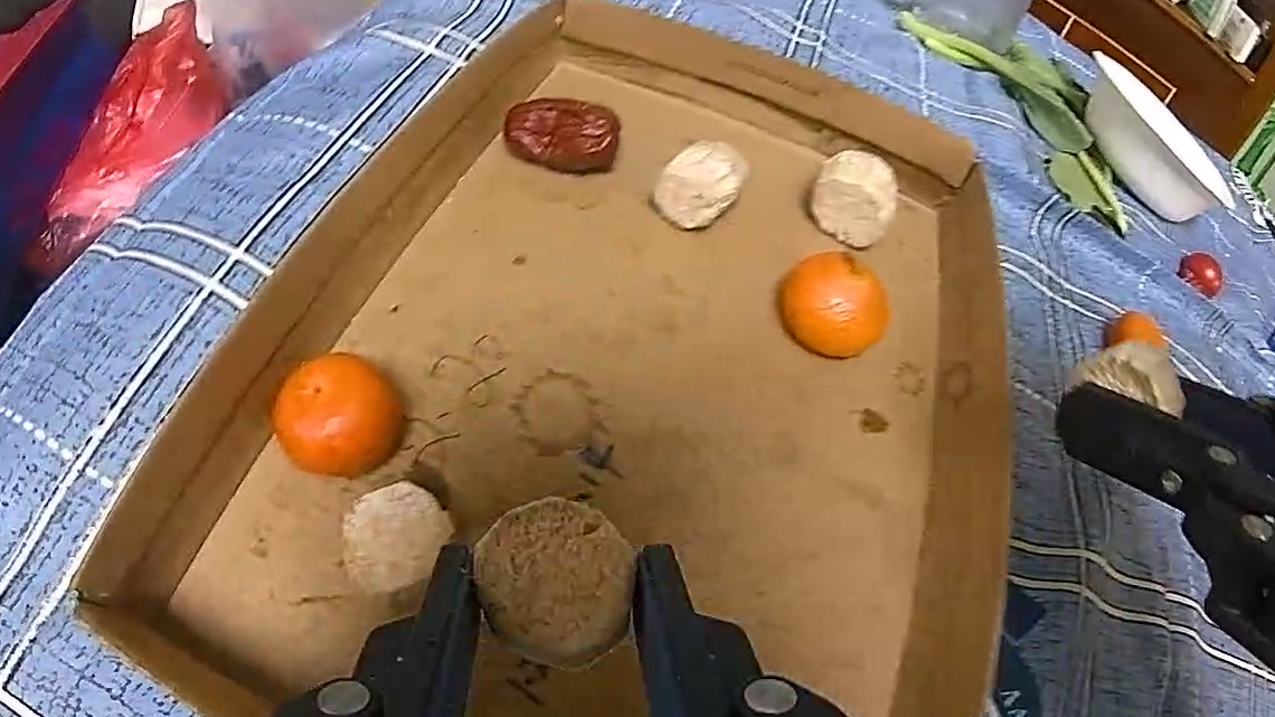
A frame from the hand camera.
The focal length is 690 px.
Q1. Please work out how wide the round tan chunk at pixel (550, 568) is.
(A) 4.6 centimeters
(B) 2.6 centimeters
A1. B

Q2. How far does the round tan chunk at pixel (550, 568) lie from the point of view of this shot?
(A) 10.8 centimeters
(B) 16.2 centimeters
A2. A

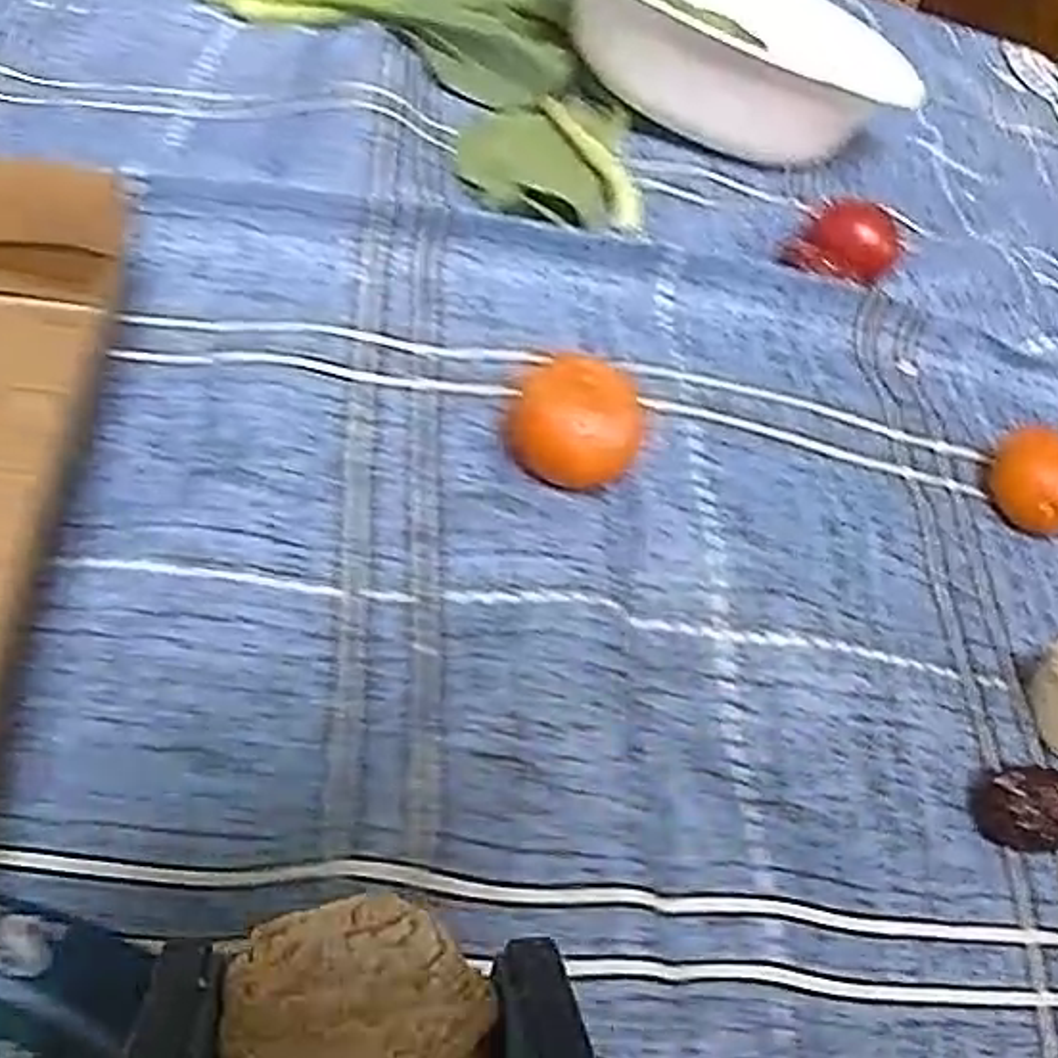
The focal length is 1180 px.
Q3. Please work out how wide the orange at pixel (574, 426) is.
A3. 3.1 centimeters.

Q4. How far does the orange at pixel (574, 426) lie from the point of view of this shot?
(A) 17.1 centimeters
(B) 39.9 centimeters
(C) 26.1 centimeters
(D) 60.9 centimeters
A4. C

